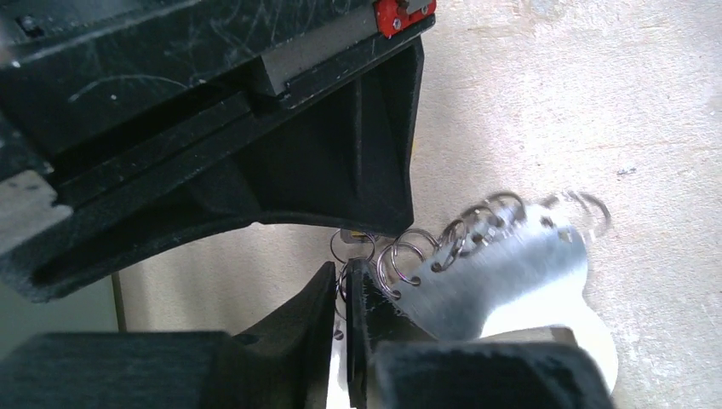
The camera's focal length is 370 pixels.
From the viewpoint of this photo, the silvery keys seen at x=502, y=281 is 14.7 cm away.
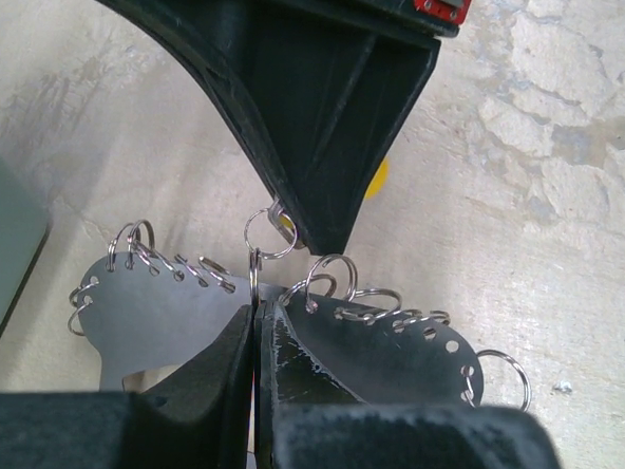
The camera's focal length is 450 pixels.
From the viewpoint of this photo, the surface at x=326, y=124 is 13.9 cm away.
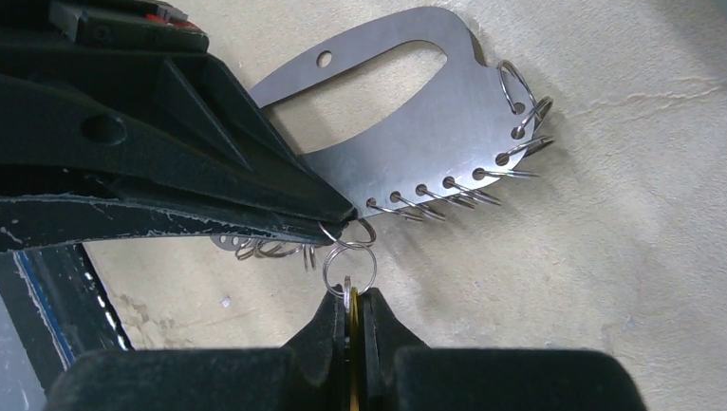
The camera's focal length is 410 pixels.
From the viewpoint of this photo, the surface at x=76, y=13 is 10.9 cm away.
